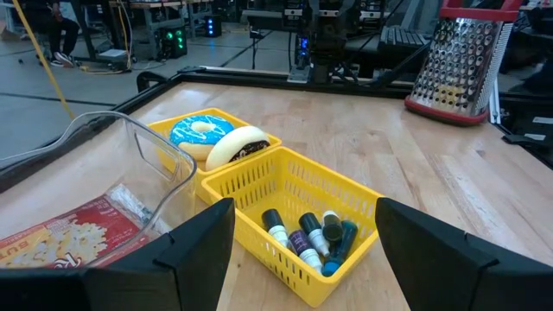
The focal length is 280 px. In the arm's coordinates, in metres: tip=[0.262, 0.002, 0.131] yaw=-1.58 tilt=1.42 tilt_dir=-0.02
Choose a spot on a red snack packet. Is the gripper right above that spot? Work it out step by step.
Red snack packet: pixel (60, 238)
Spot straight below the gripper: below the picture
Error right in the picture ≈ -0.175 m
Error up in the picture ≈ 0.071 m
Picture right, in the arm's axes = (cos(yaw), sin(yaw)) = (cos(-1.58), sin(-1.58)) = (-0.009, -1.000)
Picture up, in the arm's axes = (-sin(yaw), cos(yaw)) = (1.000, -0.009)
Move = error right · picture right + error up · picture up = -0.175 · (-0.009, -1.000) + 0.071 · (1.000, -0.009) = (0.073, 0.174) m
Target = tip + move = (0.262, 0.002) + (0.073, 0.174) = (0.335, 0.176) m
Distance to move = √(0.073² + 0.174²) = 0.189 m
Lined up (within 0.02 m)? 0.189 ≥ 0.02, so no
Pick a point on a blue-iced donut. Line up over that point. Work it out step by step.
Blue-iced donut: pixel (200, 133)
Spot straight below the gripper: below the picture
Error right in the picture ≈ -0.102 m
Error up in the picture ≈ 0.225 m
Picture right, in the arm's axes = (cos(yaw), sin(yaw)) = (cos(-1.58), sin(-1.58)) = (-0.009, -1.000)
Picture up, in the arm's axes = (-sin(yaw), cos(yaw)) = (1.000, -0.009)
Move = error right · picture right + error up · picture up = -0.102 · (-0.009, -1.000) + 0.225 · (1.000, -0.009) = (0.226, 0.100) m
Target = tip + move = (0.262, 0.002) + (0.226, 0.100) = (0.488, 0.102) m
Distance to move = √(0.226² + 0.100²) = 0.247 m
Lined up before moving (within 0.02 m)? 0.247 ≥ 0.02, so no
